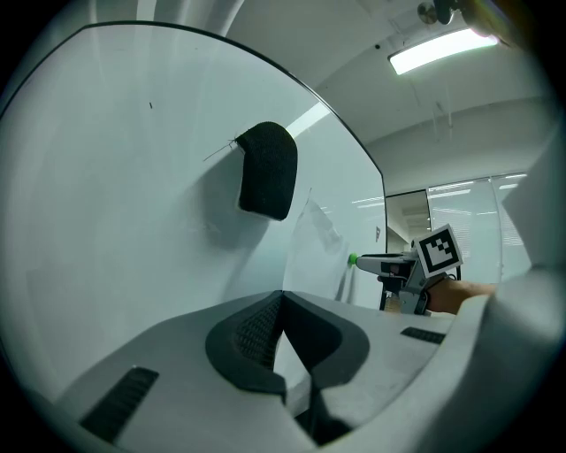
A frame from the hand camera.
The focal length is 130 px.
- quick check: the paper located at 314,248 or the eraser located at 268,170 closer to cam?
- the eraser
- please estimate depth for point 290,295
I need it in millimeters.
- 100 millimeters
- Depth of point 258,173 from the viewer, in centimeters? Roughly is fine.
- 11 centimeters
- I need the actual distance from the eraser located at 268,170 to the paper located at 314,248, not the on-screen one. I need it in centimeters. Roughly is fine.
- 14 centimeters
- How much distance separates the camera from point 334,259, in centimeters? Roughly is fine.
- 25 centimeters
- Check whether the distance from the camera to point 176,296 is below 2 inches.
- no
